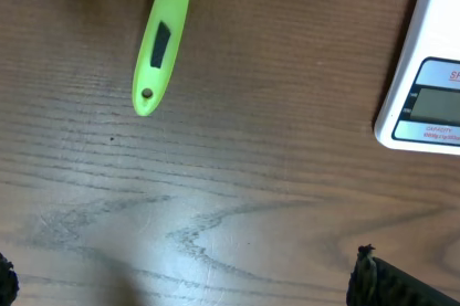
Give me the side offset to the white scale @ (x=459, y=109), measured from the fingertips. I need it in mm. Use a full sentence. Taken left-right from the claw, the white scale @ (x=459, y=109) is located 178 mm to the right.
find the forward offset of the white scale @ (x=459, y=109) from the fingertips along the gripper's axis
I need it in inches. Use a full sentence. The white scale @ (x=459, y=109) lies ahead of the gripper tips, along the gripper axis, by 5.8 in.
